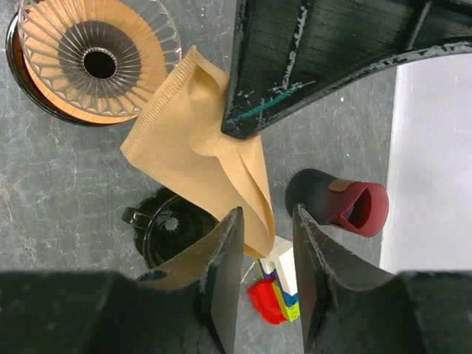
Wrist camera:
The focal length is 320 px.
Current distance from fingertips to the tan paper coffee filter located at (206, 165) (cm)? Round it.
4 centimetres
